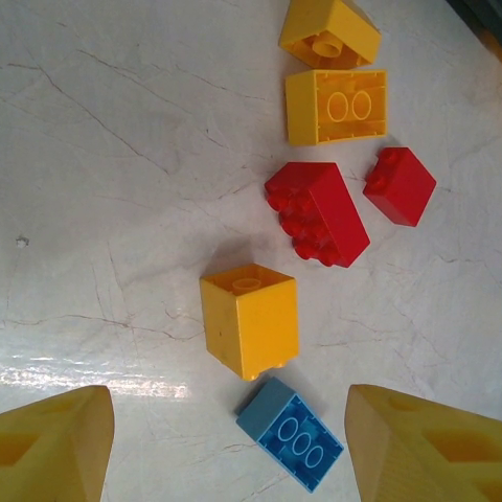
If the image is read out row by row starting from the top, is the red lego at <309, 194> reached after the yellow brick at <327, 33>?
yes

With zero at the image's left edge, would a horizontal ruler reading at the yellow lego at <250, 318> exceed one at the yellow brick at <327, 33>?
no

